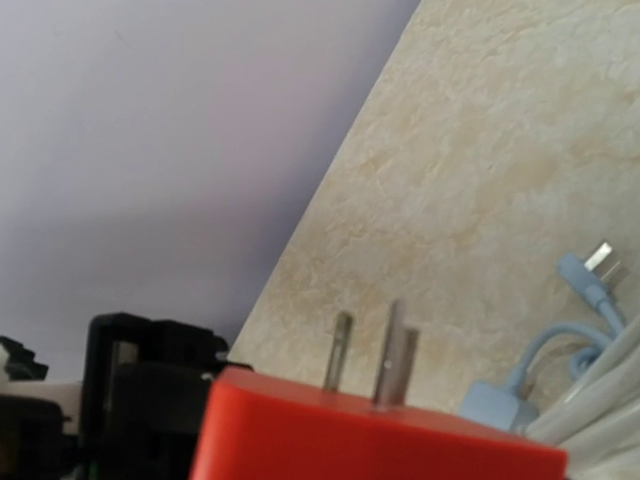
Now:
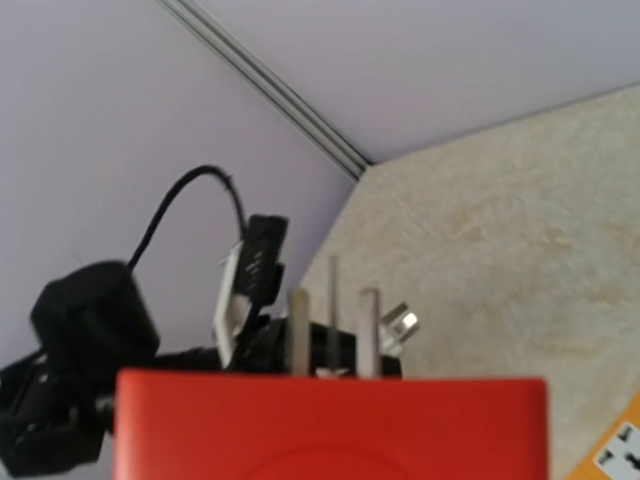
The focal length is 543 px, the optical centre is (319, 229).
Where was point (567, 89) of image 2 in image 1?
out of view
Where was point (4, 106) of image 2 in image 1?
out of view
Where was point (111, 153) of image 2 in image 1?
out of view
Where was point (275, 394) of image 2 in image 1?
moved
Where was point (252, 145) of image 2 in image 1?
out of view
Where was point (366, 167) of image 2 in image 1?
out of view
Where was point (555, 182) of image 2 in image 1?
out of view
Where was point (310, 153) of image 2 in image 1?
out of view
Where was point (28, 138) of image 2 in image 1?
out of view
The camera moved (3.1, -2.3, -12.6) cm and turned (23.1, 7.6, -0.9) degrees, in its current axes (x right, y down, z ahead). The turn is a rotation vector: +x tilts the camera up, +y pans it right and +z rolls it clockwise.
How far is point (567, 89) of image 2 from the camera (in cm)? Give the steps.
In image 1: out of view, so can't triangulate
Estimated depth ≈ 60.7 cm
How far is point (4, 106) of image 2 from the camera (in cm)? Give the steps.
In image 1: out of view, so can't triangulate
Estimated depth ≈ 68.6 cm
